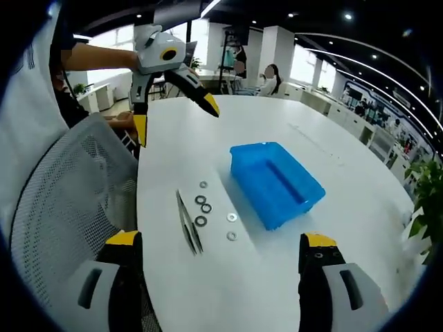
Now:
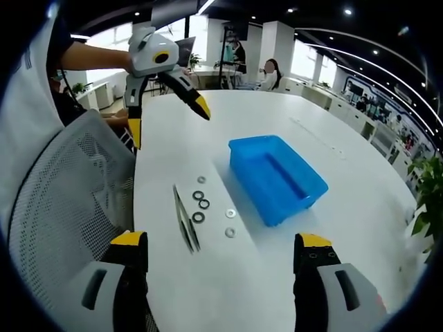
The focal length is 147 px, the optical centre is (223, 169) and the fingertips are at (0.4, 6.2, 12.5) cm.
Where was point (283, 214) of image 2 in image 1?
[282, 218]
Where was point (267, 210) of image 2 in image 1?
[267, 214]
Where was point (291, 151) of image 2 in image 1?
[290, 157]
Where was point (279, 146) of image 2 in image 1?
[278, 152]
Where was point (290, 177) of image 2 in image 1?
[289, 183]
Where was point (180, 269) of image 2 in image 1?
[183, 270]
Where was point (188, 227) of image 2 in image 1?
[191, 231]
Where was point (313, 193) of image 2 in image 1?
[311, 198]
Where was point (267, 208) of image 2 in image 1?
[267, 212]
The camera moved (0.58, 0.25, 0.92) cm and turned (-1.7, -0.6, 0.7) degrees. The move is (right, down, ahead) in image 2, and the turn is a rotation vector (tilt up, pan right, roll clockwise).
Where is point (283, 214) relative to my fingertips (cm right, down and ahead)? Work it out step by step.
Match in image 1: (282, 218)
Lens distortion: small
Corrected for the turn = (282, 218) rotated by (1.7, 0.6, -0.7) degrees = (284, 213)
Shift in x = 284 - 283 = 1 px, too small to triangulate
Estimated depth ≈ 16.6 cm
Right of the camera ≈ 7.5 cm
Down from the camera ≈ 5.7 cm
Offset = (right, down, depth) - fingertips = (7.5, 5.7, 16.6) - (0.4, 6.2, 12.5) = (7.1, -0.5, 4.1) cm
Between the fingers? no
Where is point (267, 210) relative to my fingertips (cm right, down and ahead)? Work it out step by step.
Match in image 1: (267, 214)
Lens distortion: small
Corrected for the turn = (267, 214) rotated by (1.7, 0.6, -0.7) degrees = (269, 209)
Shift in x = 269 - 267 = 2 px, too small to triangulate
Estimated depth ≈ 19.6 cm
Right of the camera ≈ 6.3 cm
Down from the camera ≈ 5.9 cm
Offset = (right, down, depth) - fingertips = (6.3, 5.9, 19.6) - (0.4, 6.2, 12.5) = (5.9, -0.3, 7.1) cm
Between the fingers? no
